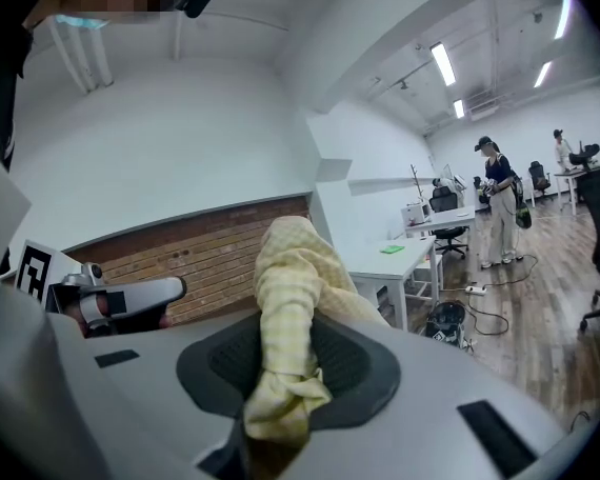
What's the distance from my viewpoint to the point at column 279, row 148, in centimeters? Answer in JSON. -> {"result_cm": 118.1}
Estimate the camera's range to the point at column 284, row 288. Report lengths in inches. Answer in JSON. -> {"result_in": 3.9}
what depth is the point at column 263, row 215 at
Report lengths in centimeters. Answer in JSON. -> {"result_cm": 120.8}
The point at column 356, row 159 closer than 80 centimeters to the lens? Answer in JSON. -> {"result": false}
